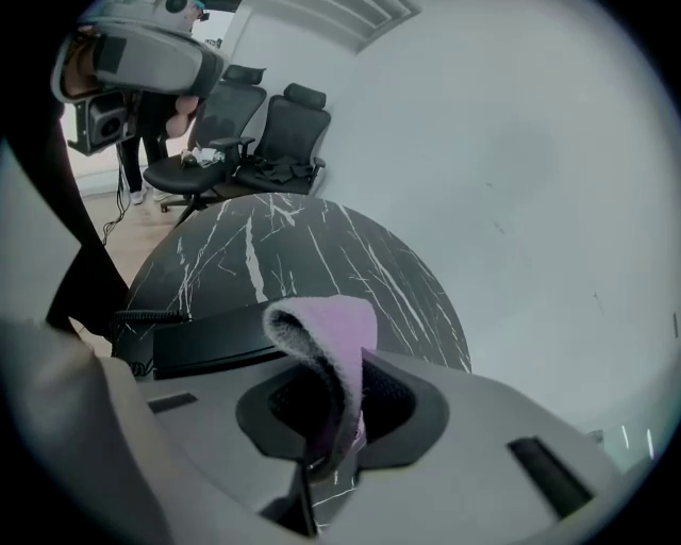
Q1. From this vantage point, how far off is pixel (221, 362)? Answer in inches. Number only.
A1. 4.7

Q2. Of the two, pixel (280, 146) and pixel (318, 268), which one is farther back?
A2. pixel (280, 146)

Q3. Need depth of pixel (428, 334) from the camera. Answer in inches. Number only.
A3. 14.0

